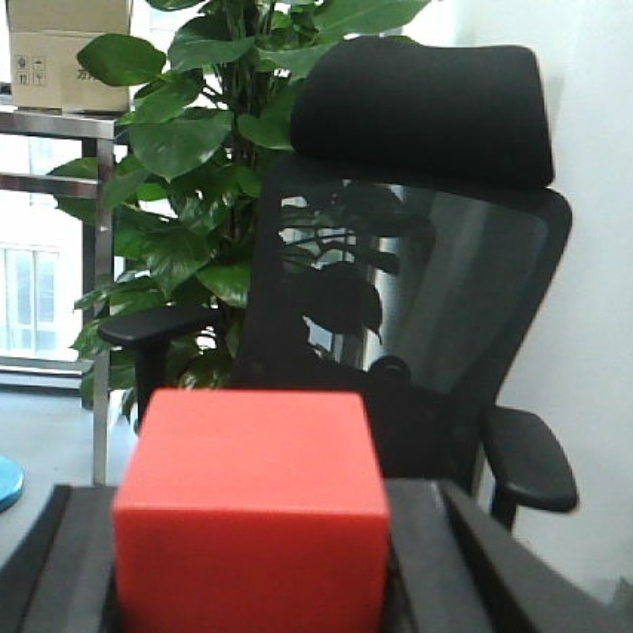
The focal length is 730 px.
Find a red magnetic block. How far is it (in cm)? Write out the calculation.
Location: (251, 507)
Edge pixels: (116, 550), (386, 550)
Apparent size = 386 - 116 = 270 px
True size: about 3.1 cm
Depth = focal length * true size / apparent size = 730 * 3.1 / 270 = 8.4 cm
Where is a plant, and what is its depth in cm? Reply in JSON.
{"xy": [208, 122], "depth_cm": 140.8}
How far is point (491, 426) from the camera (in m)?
0.964
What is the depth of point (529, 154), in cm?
106.0
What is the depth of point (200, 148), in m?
1.362
